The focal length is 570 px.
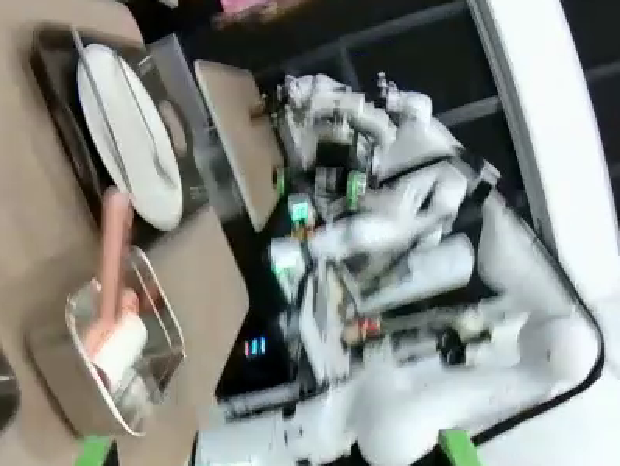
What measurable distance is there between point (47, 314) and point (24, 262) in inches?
1.90

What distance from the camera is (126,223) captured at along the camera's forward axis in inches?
17.12

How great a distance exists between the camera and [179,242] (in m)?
0.816

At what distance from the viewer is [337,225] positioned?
6.715 ft

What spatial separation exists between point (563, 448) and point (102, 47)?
305.5 cm

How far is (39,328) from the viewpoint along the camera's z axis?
399 millimetres

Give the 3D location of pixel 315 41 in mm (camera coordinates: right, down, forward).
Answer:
(55, -1459, 4152)

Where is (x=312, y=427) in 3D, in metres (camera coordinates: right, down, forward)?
(0.007, 0.329, 0.921)

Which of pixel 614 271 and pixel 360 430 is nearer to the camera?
pixel 360 430

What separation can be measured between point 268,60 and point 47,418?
13.543 ft

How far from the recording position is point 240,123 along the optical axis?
225.7cm

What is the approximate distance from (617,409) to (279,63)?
3366 millimetres

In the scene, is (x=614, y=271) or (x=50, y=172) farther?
(x=614, y=271)

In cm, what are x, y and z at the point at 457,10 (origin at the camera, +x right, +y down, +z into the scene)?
(110.1, -166.3, 391.2)

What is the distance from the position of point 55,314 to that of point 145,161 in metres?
0.373

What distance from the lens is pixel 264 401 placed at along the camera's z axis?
215.9 cm

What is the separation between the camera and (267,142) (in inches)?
105.91

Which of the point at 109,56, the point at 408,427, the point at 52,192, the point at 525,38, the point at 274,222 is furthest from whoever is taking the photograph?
the point at 525,38

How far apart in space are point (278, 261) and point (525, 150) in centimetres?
262.0

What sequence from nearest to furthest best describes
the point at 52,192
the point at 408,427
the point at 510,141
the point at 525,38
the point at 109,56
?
the point at 52,192 → the point at 109,56 → the point at 408,427 → the point at 525,38 → the point at 510,141

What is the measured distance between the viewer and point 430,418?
854 millimetres

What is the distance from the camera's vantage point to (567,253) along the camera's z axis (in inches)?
155.50

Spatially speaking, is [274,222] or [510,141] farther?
[510,141]
